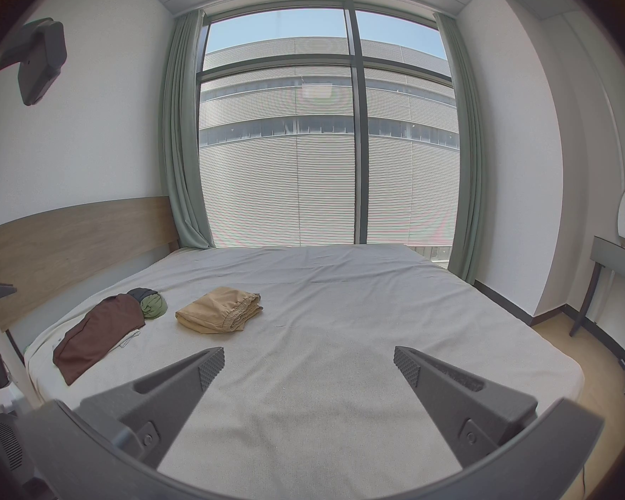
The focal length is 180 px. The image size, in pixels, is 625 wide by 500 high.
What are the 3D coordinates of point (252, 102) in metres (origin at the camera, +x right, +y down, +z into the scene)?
(-0.508, -1.276, 1.295)

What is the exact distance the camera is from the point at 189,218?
1.34m

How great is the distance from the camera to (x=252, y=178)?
1.45 metres

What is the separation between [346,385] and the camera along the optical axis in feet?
1.06

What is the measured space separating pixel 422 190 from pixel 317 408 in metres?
1.68

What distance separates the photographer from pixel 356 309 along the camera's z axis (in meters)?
0.60

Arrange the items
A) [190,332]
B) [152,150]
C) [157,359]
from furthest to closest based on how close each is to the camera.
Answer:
[152,150] → [190,332] → [157,359]

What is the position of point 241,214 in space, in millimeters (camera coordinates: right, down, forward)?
(-610, -304, 1504)

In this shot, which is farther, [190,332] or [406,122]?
[406,122]

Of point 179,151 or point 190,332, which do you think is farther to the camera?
point 179,151

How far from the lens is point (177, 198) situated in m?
1.27

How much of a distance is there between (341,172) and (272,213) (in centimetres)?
68.4

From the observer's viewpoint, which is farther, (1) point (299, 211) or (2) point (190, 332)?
(1) point (299, 211)

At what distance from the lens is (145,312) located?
51.4cm

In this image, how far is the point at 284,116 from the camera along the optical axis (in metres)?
1.35

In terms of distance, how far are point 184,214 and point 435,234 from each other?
2.18 m

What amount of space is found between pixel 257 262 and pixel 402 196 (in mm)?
1265

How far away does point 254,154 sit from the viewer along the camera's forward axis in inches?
55.26

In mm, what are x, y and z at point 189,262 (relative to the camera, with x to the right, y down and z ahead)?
(-820, 79, 1079)

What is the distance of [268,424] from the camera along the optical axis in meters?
0.24

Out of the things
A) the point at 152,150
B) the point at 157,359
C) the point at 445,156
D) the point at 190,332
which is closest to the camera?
the point at 157,359

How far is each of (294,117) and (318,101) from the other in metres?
0.26

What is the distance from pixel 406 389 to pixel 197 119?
6.844 feet
